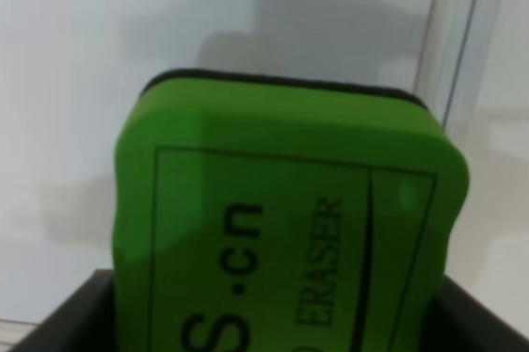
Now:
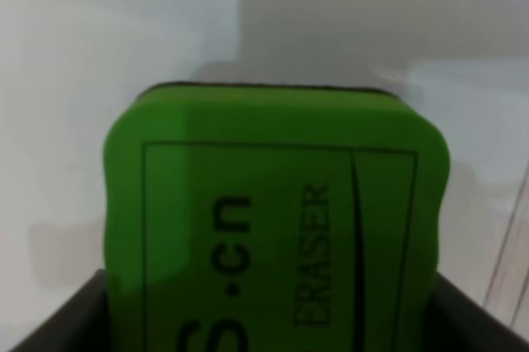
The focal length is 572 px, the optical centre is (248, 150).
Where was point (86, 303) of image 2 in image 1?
on the gripper
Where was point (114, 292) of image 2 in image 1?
on the gripper
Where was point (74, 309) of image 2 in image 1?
on the gripper
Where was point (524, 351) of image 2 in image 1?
on the gripper
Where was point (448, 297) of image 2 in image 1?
on the gripper
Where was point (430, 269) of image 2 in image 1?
on the gripper
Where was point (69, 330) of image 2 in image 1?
on the gripper
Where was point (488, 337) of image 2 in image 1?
on the gripper
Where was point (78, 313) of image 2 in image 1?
on the gripper
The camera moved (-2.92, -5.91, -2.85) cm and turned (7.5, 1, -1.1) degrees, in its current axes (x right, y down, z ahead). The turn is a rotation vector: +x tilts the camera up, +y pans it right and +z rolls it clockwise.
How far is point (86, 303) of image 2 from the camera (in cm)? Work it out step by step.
In image 1: it moves with the camera, so can't triangulate
Depth by eye ≈ 9.9 cm
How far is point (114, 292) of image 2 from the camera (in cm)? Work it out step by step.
In image 1: it moves with the camera, so can't triangulate
Depth by eye ≈ 9.4 cm
